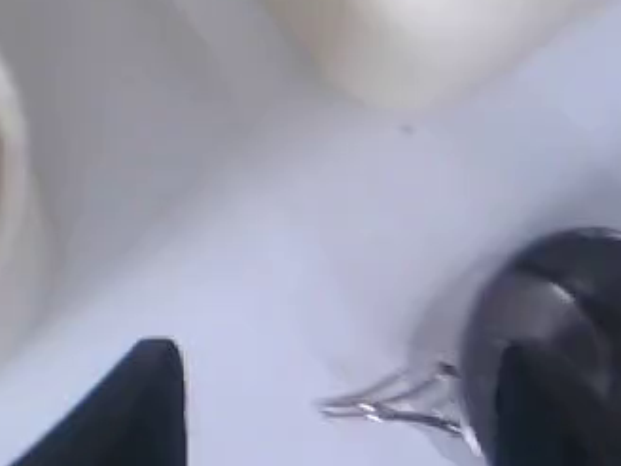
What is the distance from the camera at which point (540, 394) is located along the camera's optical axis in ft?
0.374

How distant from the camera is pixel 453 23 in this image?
226mm

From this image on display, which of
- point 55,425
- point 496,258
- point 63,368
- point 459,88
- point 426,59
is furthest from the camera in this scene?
point 496,258

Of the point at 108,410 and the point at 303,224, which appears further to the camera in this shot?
the point at 303,224

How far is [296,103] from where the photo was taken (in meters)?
0.339

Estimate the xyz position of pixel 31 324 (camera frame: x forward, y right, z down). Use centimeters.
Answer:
(31.3, -9.2, 3.0)

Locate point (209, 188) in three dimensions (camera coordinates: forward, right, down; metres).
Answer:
(0.329, -0.036, -0.016)

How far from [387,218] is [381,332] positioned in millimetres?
41

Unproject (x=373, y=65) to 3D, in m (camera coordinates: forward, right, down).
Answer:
(0.283, 0.020, -0.052)

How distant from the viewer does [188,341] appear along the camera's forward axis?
0.319m

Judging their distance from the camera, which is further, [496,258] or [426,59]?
[496,258]

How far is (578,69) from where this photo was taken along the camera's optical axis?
358 mm

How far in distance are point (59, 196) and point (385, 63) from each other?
123mm

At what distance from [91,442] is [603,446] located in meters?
0.051

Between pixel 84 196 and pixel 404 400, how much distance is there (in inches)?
5.14

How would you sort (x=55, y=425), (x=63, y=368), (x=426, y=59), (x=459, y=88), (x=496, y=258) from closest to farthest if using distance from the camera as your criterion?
(x=55, y=425) < (x=426, y=59) < (x=459, y=88) < (x=63, y=368) < (x=496, y=258)

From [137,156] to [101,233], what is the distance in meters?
0.030

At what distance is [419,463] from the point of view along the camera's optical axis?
324 millimetres

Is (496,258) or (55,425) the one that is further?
(496,258)

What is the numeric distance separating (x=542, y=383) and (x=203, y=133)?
0.234 meters

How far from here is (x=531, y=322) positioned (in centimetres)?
32.6

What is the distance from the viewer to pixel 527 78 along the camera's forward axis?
35.4cm

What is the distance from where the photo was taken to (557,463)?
4.27 inches
